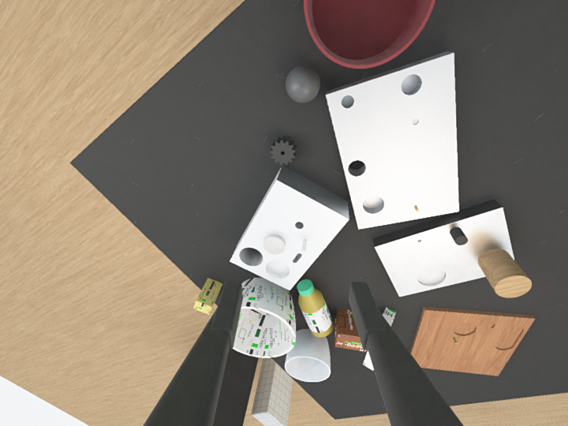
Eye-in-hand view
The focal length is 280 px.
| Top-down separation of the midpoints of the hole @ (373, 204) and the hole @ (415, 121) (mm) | 127 |
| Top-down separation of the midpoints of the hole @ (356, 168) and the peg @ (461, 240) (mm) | 184 |
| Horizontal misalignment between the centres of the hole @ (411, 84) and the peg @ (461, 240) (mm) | 230 |
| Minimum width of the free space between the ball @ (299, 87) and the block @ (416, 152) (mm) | 9 |
